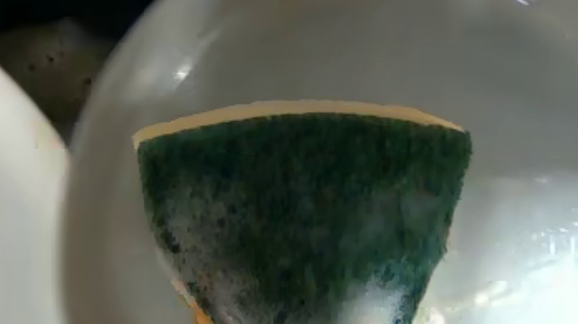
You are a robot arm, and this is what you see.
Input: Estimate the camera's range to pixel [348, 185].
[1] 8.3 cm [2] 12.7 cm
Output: 1
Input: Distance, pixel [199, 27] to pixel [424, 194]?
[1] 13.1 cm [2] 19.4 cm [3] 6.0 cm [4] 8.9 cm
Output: 4
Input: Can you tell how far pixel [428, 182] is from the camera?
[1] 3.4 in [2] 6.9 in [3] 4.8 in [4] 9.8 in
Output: 1
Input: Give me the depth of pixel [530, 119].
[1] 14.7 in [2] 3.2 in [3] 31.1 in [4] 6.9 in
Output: 4
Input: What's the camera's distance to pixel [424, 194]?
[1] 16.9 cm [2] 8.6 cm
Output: 2
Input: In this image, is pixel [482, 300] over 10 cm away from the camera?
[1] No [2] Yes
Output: 2
